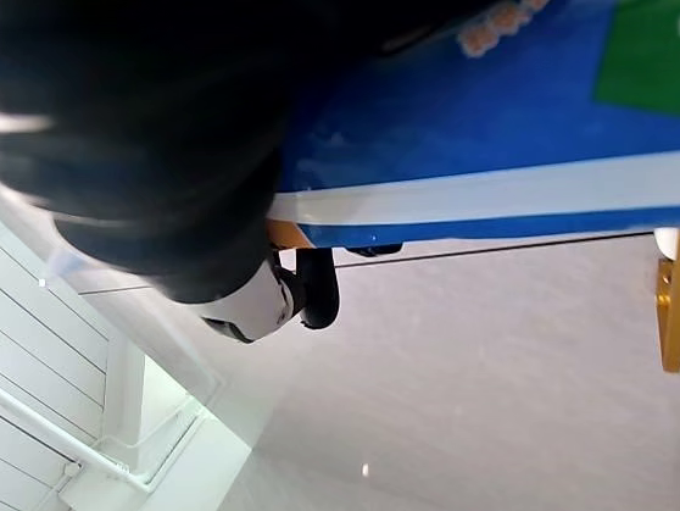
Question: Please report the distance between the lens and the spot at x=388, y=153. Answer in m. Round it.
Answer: About 0.07 metres.

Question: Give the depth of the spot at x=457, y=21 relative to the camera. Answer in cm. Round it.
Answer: Maybe 6 centimetres.

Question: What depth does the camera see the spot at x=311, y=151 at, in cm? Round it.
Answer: Depth: 8 centimetres.

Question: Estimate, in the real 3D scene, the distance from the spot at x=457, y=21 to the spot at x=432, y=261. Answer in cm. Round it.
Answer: Around 63 centimetres, point to point.

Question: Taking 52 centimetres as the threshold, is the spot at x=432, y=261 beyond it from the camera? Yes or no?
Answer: yes

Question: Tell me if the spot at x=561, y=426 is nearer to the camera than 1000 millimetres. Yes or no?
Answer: yes

